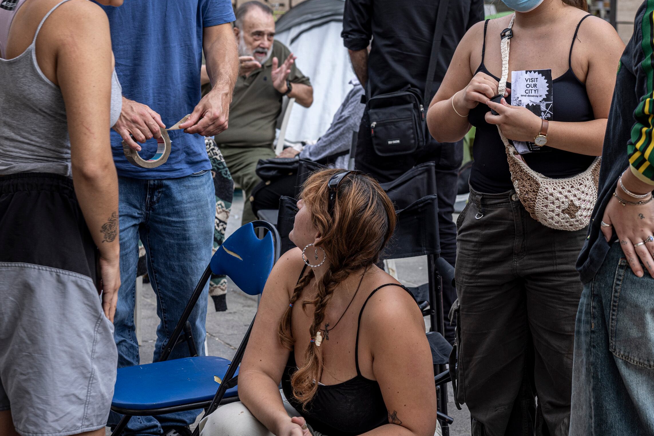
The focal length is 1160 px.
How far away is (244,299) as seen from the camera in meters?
6.56

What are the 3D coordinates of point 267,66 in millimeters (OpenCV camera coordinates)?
(-370, -940, 7167)

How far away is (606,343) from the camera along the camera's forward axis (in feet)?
7.74

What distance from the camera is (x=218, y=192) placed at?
658 cm

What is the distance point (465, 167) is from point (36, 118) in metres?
6.09

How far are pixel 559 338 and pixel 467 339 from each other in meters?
0.30

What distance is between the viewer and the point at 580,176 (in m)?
3.12

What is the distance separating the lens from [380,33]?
531 centimetres

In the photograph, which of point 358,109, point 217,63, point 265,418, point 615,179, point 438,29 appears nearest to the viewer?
point 615,179

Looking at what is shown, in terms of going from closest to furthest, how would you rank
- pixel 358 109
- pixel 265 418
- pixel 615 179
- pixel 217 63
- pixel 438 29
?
1. pixel 615 179
2. pixel 265 418
3. pixel 217 63
4. pixel 438 29
5. pixel 358 109

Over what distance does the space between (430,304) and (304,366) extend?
134 cm

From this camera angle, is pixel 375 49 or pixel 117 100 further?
pixel 375 49

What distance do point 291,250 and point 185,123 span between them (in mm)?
519

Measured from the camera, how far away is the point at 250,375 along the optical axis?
10.2ft

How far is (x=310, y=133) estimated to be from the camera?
936 cm

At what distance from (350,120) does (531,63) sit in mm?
3458

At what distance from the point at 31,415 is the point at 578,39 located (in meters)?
1.74

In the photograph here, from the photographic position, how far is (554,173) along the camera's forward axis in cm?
316

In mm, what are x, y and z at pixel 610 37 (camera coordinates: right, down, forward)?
(784, -497, 3157)

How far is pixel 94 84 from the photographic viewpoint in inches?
98.1

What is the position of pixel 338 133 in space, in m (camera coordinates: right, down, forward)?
(0.07, -0.49, 6.65)

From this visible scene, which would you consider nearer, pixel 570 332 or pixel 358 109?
pixel 570 332
